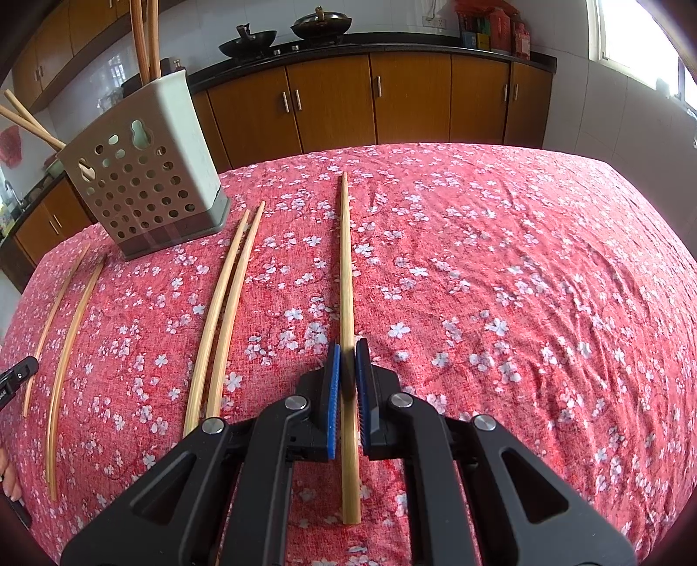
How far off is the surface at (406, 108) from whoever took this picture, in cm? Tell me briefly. The camera sees the surface at (406, 108) at a depth of 110.3 cm.
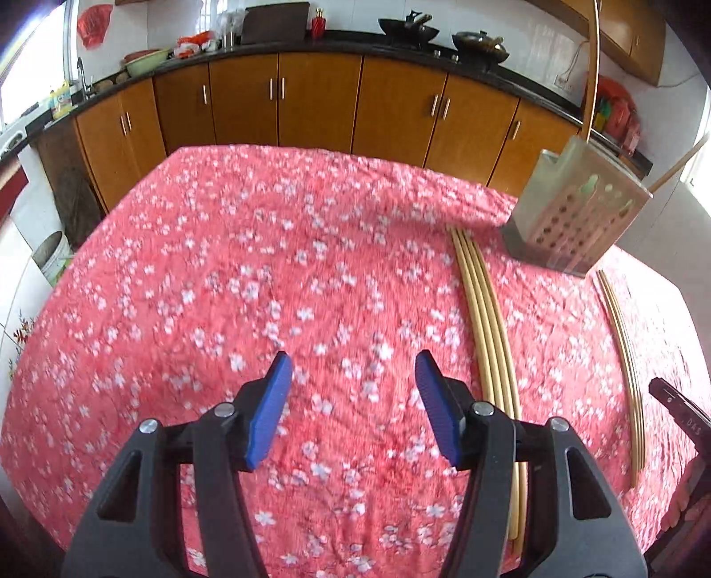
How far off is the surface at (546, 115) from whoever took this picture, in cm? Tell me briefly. The camera sees the surface at (546, 115) at a depth of 88.8 cm.
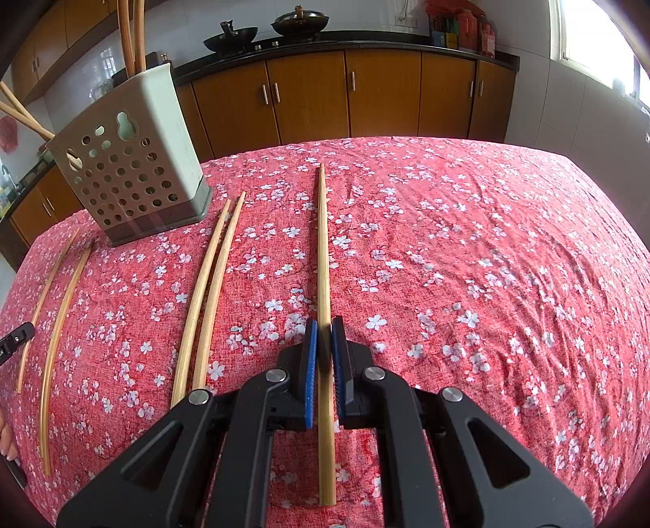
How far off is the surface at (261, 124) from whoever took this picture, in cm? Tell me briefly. The camera sees the surface at (261, 124) at a depth of 111.1 cm.
